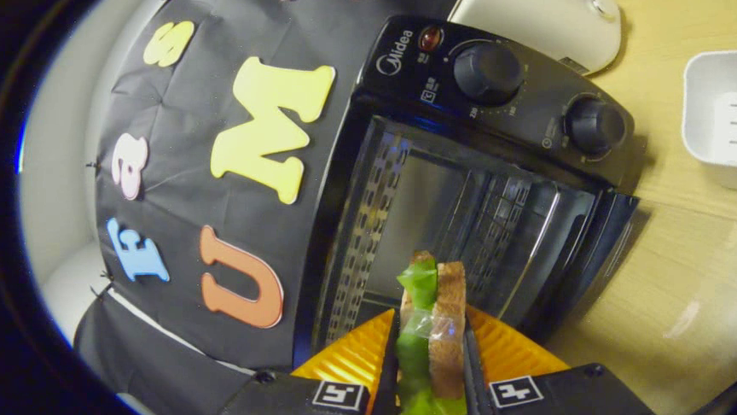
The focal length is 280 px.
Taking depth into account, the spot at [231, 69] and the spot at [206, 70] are 108 mm apart.
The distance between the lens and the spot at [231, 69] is 581 mm.
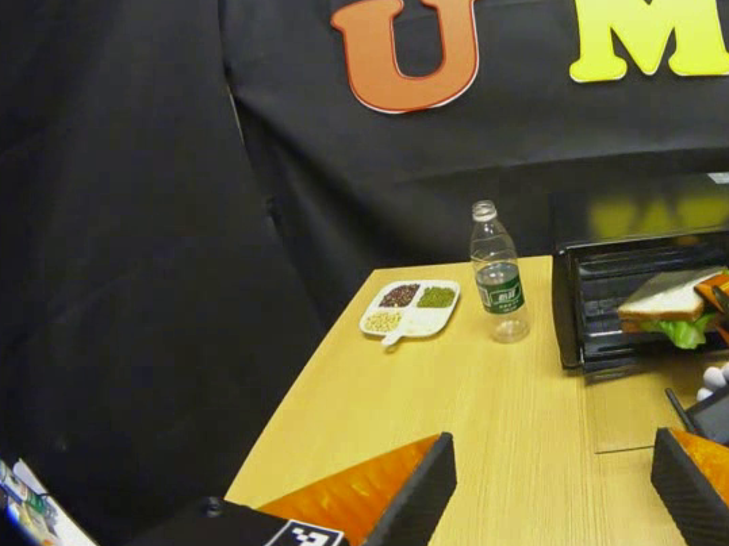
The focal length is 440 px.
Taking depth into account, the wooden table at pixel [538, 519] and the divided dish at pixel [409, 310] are 422 mm apart.
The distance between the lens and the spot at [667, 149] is 608 mm.
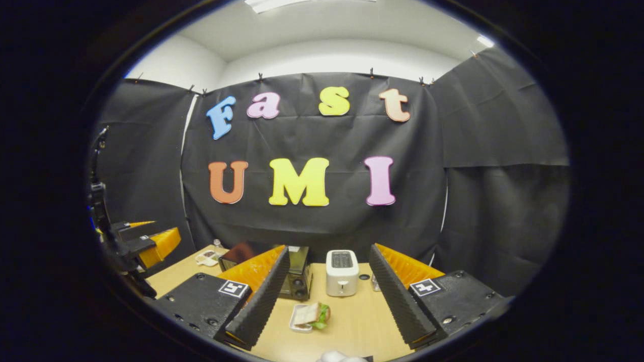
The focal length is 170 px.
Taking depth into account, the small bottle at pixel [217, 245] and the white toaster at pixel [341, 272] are 554 mm apart.
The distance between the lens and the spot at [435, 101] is 825 mm.
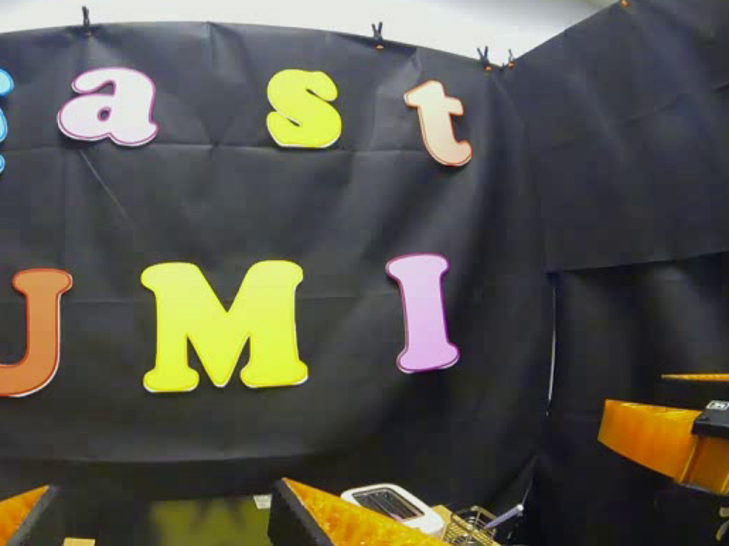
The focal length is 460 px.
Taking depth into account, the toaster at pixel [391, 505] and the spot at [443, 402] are 397 mm apart.
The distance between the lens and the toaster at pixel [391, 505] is 651 mm.
